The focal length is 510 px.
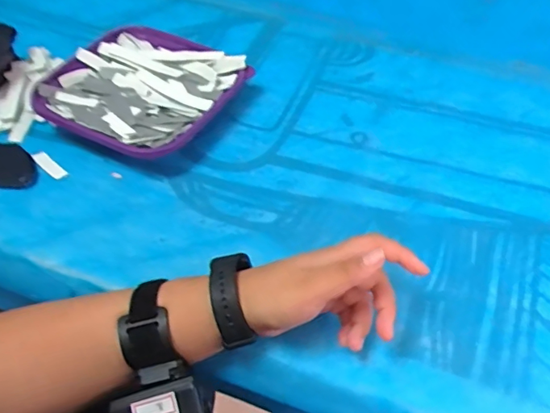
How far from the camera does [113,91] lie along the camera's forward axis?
55.0 centimetres

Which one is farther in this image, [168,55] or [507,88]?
[507,88]

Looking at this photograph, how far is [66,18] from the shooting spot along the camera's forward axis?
697mm

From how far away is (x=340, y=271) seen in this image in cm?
34.3

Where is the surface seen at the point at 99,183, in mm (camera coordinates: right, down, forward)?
(-172, -22, 503)

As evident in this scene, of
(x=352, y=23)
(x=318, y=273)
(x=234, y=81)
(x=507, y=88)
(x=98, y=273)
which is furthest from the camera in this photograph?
(x=352, y=23)

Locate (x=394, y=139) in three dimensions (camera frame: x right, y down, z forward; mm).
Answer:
(134, -74, 574)

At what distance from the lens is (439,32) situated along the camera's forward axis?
788 millimetres

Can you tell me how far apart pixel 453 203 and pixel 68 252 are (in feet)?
1.194

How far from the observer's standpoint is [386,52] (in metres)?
0.702

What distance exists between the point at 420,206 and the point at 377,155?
0.083 metres

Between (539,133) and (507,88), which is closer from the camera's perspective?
(539,133)

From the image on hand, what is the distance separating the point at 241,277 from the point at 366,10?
0.607 m

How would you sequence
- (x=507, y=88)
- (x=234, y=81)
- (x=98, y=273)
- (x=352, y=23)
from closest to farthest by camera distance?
(x=98, y=273), (x=234, y=81), (x=507, y=88), (x=352, y=23)

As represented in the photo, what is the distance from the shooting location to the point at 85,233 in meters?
0.465

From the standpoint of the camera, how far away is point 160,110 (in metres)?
0.548

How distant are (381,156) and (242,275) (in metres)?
0.248

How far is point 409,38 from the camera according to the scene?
76.1 cm

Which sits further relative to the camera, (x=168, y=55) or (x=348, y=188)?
(x=168, y=55)

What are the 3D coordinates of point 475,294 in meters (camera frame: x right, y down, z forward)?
(0.172, 0.075, 0.442)

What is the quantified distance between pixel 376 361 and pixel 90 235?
270 millimetres

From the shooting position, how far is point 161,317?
361mm

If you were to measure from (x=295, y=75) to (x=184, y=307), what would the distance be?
376 millimetres
